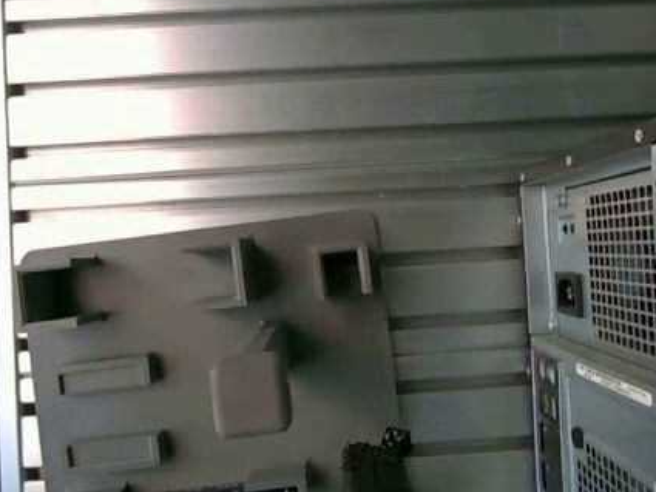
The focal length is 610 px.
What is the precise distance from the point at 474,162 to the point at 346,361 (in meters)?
0.147

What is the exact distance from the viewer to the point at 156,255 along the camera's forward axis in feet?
1.223

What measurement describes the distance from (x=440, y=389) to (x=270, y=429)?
175mm

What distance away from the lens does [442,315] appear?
0.384 m

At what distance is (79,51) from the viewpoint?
0.382 m

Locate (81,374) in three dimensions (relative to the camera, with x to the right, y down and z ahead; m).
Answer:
(-0.146, 0.076, 0.363)

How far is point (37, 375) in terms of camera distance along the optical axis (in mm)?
373

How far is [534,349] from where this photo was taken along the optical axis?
1.190 feet

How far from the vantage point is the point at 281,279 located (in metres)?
0.374

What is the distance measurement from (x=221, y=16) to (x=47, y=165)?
144 millimetres

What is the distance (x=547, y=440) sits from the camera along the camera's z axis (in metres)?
0.354

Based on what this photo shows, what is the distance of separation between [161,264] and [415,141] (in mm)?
175

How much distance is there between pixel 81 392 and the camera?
1.219ft

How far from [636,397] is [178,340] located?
250 millimetres

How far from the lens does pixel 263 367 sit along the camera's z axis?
0.775ft

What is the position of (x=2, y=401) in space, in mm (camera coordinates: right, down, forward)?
(-201, 96, 379)

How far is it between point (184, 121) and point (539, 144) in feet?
0.735

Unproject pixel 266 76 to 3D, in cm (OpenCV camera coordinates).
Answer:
(-3.9, -10.7, 38.4)
